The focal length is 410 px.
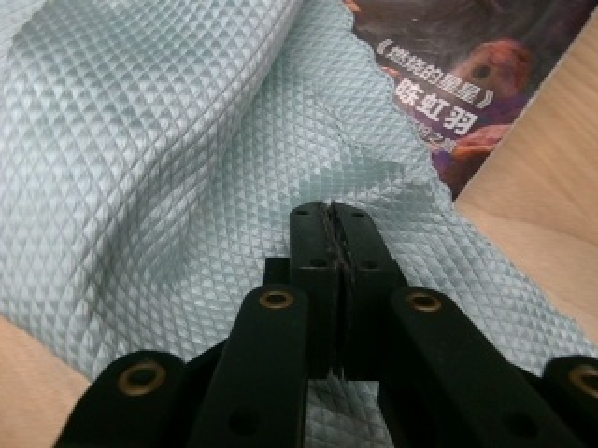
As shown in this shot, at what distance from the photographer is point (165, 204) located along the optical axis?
0.305 feet

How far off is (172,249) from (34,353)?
54 millimetres

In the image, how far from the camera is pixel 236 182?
10.5 centimetres

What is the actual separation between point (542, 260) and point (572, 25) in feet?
0.27

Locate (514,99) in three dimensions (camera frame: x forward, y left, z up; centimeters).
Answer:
(13.2, -7.0, 4.0)

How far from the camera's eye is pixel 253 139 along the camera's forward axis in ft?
0.36

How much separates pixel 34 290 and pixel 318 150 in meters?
0.07

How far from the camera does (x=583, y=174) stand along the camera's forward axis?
131 millimetres

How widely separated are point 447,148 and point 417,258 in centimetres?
3.9

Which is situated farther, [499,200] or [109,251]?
[499,200]

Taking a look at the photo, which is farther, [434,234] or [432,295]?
[434,234]

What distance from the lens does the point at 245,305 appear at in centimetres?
6.8

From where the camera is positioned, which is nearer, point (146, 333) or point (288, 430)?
point (288, 430)

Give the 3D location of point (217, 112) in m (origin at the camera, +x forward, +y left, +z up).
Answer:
(0.094, 0.019, 0.026)

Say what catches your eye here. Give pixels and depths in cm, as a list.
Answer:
- cover (477,84): 13.2 cm
- cloth (178,187): 9.4 cm

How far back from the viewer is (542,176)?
0.13 meters

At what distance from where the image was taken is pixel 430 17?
0.14m

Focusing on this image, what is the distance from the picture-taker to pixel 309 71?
4.57 inches
